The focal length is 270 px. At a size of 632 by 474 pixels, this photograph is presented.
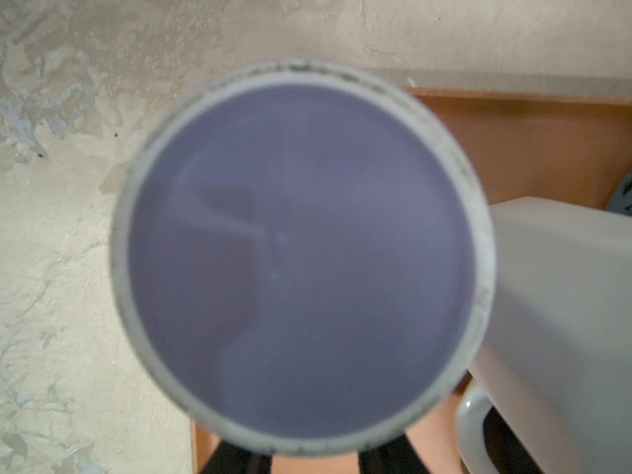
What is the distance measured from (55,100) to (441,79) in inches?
7.54

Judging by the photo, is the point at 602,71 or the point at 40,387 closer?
the point at 602,71

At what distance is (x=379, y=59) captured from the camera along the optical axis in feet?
0.396

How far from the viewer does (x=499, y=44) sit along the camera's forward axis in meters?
0.116

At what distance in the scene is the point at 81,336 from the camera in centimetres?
16.4

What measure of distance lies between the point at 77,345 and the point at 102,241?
0.066 meters

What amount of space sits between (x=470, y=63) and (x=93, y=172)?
195mm

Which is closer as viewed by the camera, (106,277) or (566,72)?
(566,72)

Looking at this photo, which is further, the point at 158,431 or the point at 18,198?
the point at 158,431

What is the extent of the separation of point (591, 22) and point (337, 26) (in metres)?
0.113

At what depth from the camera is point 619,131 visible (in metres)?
0.116

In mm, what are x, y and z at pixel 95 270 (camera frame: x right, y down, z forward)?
(-124, 18, 154)

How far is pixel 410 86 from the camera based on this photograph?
121 millimetres

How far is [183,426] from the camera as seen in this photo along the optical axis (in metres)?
0.173

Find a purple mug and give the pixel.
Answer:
(300, 254)

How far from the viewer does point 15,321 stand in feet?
0.543

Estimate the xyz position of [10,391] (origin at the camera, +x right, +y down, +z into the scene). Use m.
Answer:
(-0.193, 0.092, 0.177)

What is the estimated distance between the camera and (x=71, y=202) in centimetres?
14.7
